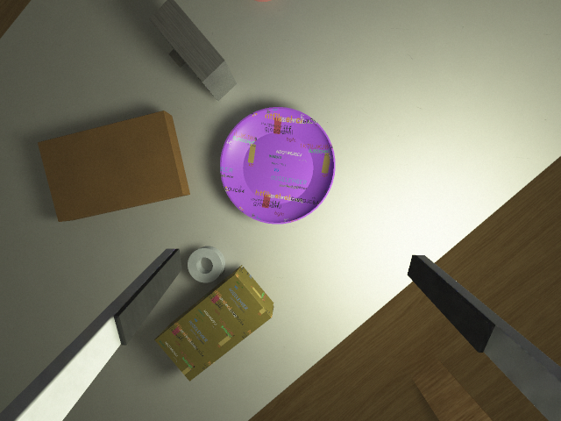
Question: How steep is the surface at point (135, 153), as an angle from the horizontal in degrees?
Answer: 0°

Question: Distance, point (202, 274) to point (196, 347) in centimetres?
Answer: 12.9 centimetres

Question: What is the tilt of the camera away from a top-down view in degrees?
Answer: 5°

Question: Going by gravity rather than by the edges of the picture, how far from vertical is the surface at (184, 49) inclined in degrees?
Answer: 90°

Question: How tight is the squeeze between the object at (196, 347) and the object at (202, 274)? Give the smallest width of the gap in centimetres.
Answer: 1.2 centimetres

